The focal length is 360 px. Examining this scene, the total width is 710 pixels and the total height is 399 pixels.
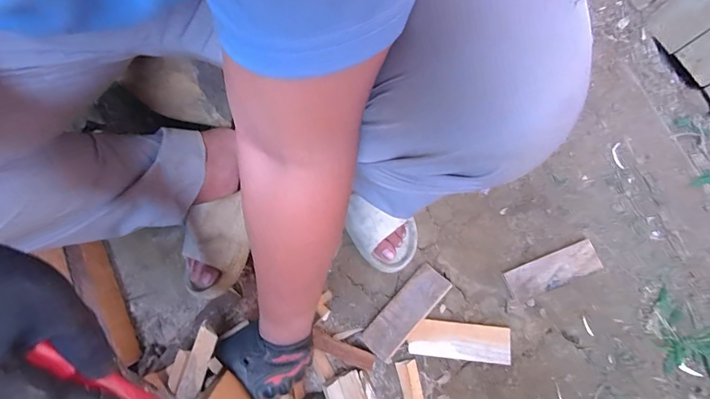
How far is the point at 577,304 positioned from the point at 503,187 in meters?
0.249

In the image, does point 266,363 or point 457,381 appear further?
point 457,381

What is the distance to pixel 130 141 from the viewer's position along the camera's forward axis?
51.6 cm

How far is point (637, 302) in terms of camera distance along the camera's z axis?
66.9 cm

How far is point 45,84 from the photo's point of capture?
0.378 m

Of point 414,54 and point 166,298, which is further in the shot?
point 166,298

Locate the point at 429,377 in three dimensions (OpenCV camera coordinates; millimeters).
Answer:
(131, 312, 636)

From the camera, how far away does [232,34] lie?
0.595 feet

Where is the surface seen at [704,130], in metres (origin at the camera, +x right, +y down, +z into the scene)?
(0.727, -0.143, 0.753)

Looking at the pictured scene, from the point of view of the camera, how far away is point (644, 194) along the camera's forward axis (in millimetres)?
699

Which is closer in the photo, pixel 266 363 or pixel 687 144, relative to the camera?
pixel 266 363

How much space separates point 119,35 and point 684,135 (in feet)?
3.219

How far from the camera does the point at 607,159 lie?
2.358 feet

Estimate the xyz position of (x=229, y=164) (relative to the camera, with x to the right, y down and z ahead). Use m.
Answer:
(-0.209, -0.059, 0.604)

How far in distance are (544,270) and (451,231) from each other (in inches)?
7.07

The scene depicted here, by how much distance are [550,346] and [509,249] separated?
184 millimetres

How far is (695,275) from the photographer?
2.187 ft

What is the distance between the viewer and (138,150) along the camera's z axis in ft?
1.694

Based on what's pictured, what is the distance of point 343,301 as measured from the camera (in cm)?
66.6

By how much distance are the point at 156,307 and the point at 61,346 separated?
447mm

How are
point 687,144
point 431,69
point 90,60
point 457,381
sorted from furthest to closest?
point 687,144 → point 457,381 → point 90,60 → point 431,69

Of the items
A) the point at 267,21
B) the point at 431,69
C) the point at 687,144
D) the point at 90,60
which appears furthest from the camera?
the point at 687,144

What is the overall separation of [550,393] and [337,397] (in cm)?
37.6
